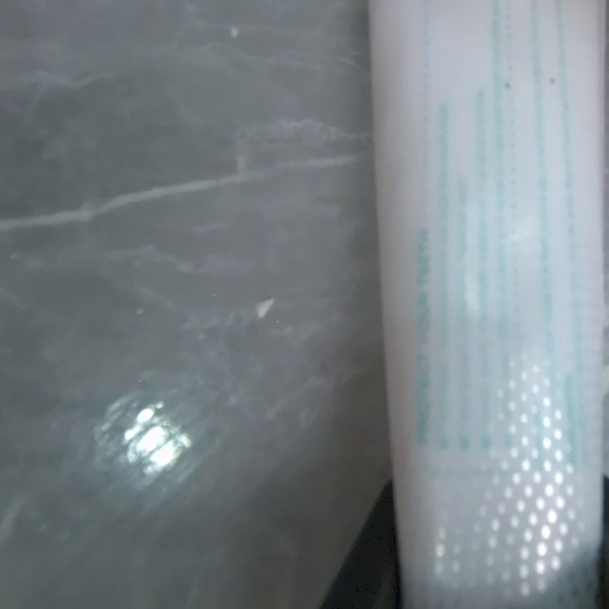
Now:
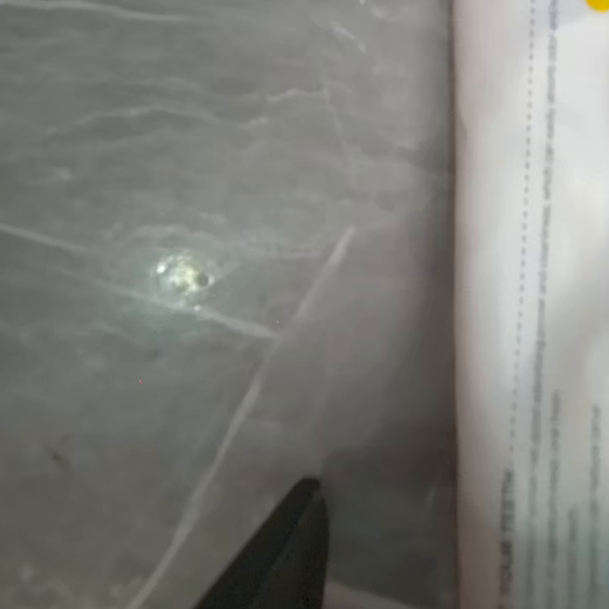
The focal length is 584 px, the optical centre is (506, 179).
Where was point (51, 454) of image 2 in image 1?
out of view
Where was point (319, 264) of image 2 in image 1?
out of view
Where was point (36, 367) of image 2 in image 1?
out of view
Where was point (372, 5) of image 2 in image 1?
[25, 258]
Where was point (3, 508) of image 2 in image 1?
out of view
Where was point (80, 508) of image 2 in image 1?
out of view
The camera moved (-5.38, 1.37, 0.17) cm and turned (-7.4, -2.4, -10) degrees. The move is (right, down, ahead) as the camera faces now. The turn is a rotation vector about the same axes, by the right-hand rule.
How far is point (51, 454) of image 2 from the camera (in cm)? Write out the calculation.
In image 1: out of view, so can't triangulate
Depth by eye ≈ 9.6 cm
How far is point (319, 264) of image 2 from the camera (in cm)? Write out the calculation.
In image 1: out of view, so can't triangulate
Depth by eye ≈ 9.9 cm
